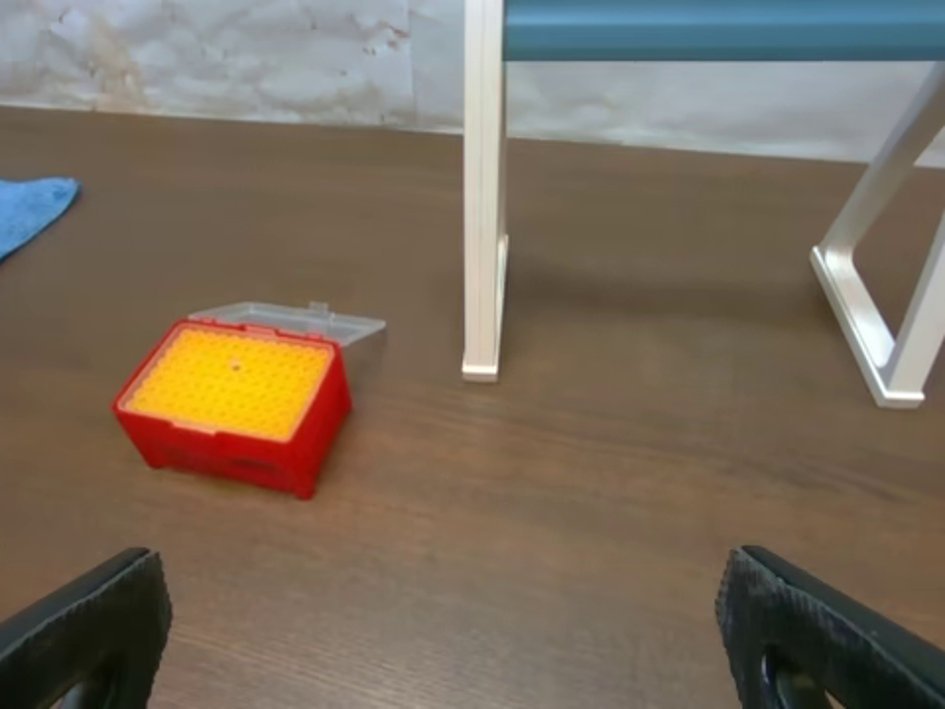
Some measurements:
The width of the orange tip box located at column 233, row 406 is 0.134 m.
